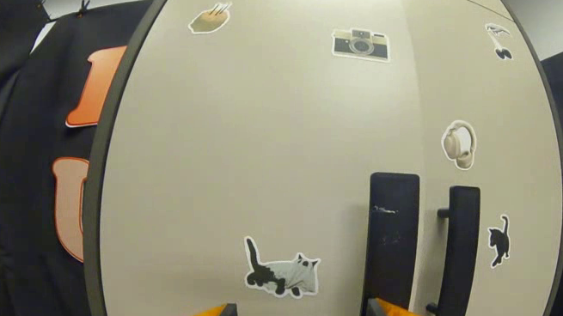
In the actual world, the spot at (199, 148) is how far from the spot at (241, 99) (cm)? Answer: 5.4
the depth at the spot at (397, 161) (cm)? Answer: 20.0
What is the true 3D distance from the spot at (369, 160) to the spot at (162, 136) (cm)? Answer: 16.0
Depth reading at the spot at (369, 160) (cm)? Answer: 20.0
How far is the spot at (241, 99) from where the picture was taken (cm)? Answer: 21.1
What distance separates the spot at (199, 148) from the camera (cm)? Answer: 19.9
